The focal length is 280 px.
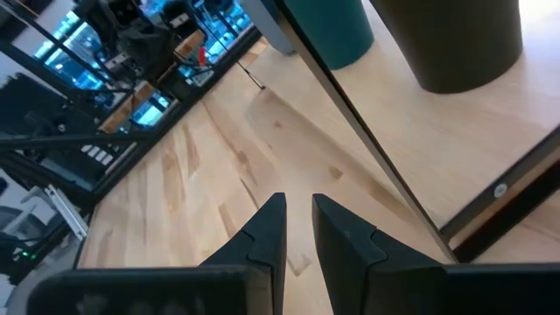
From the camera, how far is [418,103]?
0.633 feet

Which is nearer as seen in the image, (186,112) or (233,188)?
(233,188)

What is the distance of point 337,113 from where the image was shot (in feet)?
0.802

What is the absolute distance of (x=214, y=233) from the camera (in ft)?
1.081

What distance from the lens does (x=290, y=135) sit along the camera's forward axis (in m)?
0.355

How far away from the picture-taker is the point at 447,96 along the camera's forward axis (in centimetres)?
18.1

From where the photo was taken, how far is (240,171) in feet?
1.234

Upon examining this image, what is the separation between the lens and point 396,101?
20.7 centimetres

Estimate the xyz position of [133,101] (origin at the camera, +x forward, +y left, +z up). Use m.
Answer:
(1.598, 0.820, 0.306)

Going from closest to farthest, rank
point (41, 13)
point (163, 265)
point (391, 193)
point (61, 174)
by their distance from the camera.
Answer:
point (391, 193) → point (163, 265) → point (61, 174) → point (41, 13)

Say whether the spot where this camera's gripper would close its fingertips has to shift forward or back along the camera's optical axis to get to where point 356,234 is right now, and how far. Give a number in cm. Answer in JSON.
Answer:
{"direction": "back", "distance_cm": 3.5}

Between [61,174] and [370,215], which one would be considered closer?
[370,215]

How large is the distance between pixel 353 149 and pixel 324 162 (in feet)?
0.269

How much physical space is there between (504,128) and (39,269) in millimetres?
913

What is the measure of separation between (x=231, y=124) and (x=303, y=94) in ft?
0.709

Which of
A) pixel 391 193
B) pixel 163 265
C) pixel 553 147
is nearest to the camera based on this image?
pixel 553 147

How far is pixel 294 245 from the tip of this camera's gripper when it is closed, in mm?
149

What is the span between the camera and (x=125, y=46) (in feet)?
1.539

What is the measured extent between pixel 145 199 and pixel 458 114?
51.2 centimetres

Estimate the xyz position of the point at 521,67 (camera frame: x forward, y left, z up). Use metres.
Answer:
(0.160, -0.138, 0.050)

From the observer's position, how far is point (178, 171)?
0.505 metres

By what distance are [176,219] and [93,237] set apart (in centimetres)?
29.6

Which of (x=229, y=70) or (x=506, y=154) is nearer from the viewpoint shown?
(x=506, y=154)

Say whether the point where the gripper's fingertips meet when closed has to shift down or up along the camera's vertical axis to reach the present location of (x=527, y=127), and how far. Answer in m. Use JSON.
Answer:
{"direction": "up", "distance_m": 0.033}

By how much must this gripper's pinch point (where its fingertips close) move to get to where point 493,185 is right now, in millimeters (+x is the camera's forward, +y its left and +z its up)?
(25, -92, 4)

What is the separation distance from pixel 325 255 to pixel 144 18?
530 mm

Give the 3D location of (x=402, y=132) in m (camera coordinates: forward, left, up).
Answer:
(0.187, -0.082, 0.016)
